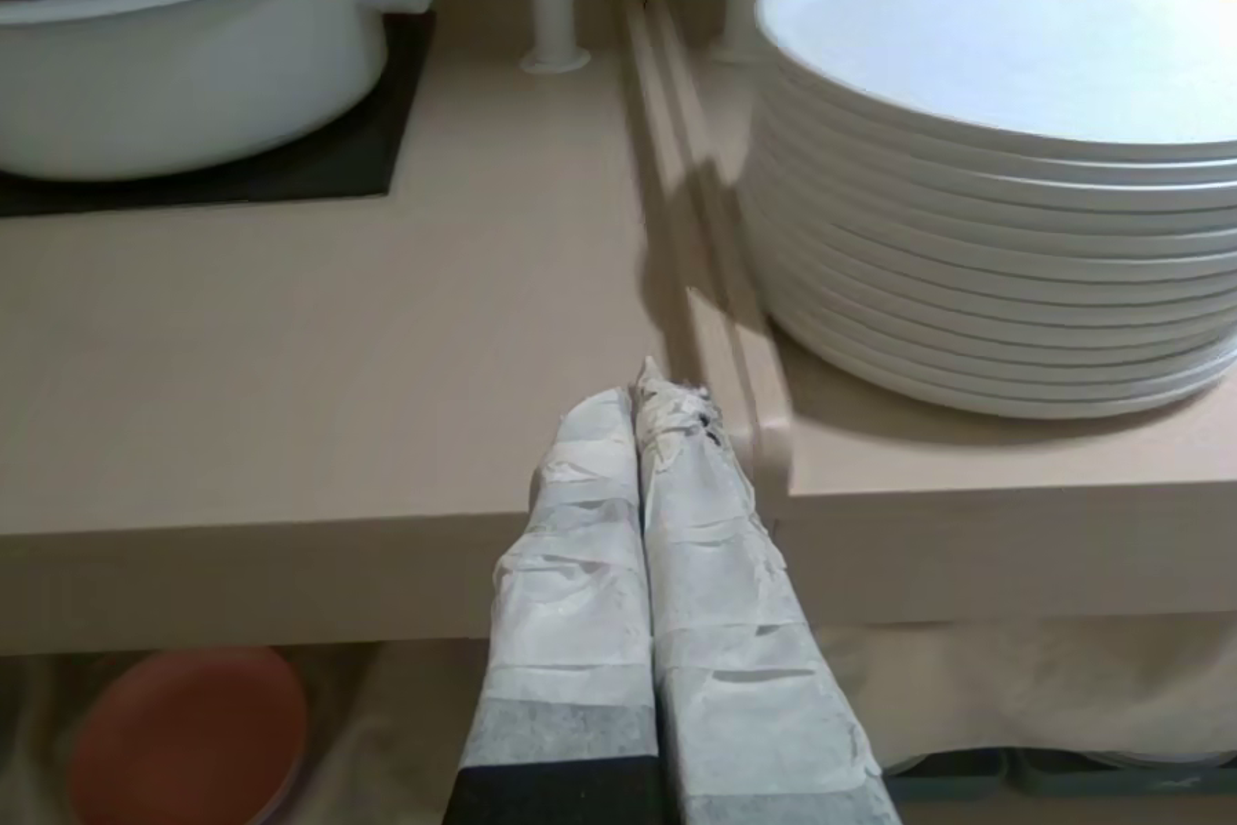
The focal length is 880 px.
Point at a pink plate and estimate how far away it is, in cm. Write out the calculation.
Pixel: (192, 733)
Edges: (71, 759), (304, 750)
Size in the image = √((304 − 71)² + (759 − 750)²) = 233 px
Actual size ≈ 18.9 cm
Depth = focal length × actual size ÷ size in the image = 880 × 18.9 ÷ 233 = 71.4 cm
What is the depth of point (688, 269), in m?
0.41
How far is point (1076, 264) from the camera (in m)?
0.31
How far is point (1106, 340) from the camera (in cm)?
33.0
